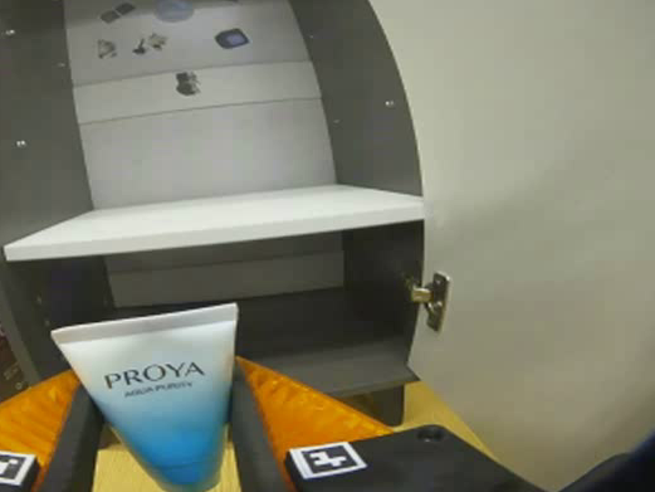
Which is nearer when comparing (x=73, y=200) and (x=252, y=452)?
(x=252, y=452)

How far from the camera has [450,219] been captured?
0.343 metres

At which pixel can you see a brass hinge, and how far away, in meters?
(431, 298), 0.388 meters

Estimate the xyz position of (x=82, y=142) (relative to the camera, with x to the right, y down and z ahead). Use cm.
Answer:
(-36.7, -18.7, 53.2)

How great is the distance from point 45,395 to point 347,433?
9.1 cm

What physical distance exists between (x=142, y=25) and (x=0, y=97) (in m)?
0.348

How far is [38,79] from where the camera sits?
370 mm

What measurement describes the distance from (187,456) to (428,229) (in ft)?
1.022

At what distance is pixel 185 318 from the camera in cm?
10.6

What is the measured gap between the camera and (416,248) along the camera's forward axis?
423 mm

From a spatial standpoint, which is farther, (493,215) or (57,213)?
(57,213)

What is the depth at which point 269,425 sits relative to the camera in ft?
0.343

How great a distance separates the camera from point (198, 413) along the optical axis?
0.117 m

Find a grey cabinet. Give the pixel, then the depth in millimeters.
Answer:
(1, 135), 283 millimeters

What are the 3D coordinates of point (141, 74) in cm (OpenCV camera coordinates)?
(-26.9, -31.1, 54.2)

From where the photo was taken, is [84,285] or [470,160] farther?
[84,285]

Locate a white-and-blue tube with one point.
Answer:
[161, 393]

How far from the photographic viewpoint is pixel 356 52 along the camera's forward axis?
1.442 ft

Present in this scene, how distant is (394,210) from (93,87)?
0.501 meters

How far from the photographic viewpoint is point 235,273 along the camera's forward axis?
0.675 m

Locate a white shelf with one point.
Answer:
(215, 220)
